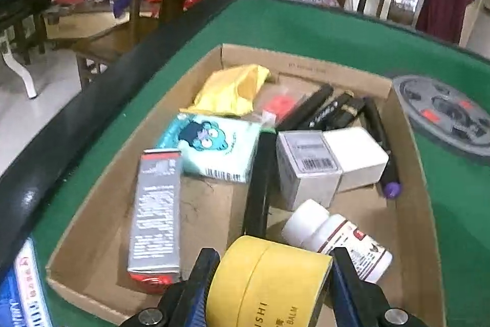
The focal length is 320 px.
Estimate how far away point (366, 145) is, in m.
0.243
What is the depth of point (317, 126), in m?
0.274
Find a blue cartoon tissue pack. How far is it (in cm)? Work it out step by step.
Pixel: (216, 147)
Endpoints: (160, 137), (254, 154)
Span in the image = sqrt((254 - 160)^2 + (154 - 137)^2) = 96 px
True span ≈ 7.2 cm
Distance from the camera = focal length * true span / span in the image = 320 * 7.2 / 96 = 24.0 cm
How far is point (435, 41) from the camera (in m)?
0.673
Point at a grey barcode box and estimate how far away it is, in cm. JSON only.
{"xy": [307, 166], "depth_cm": 20.2}
